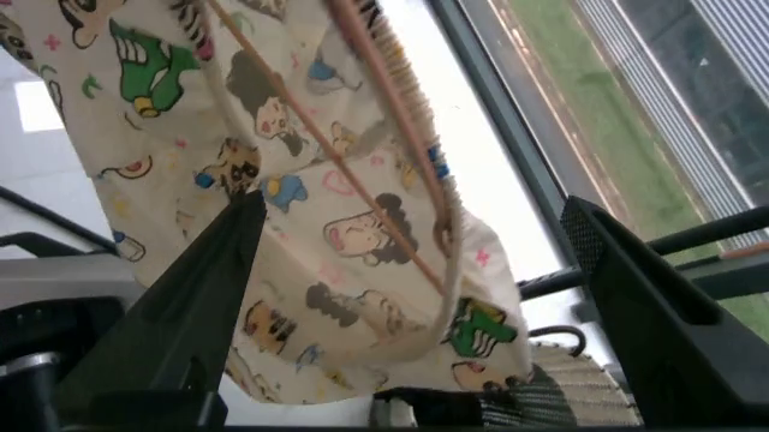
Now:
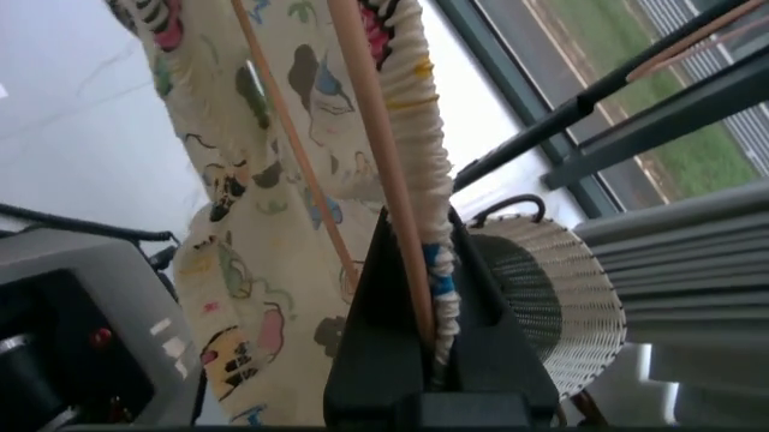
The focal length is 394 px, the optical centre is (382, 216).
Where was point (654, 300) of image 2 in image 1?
out of view
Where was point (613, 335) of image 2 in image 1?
out of view
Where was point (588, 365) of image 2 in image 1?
out of view
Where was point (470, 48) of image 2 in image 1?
[521, 171]
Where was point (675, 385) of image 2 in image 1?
out of view
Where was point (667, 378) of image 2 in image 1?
out of view
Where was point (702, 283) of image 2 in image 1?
out of view
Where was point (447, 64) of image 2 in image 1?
[497, 180]
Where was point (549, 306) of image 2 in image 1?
out of view
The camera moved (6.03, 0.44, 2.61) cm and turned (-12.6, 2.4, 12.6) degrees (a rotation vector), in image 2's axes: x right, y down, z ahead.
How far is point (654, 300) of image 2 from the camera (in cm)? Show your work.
Same point in image 1: out of view, so can't triangulate
Depth by eye ≈ 101.5 cm
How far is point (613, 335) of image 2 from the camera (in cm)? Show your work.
Same point in image 1: out of view, so can't triangulate
Depth by eye ≈ 74.7 cm
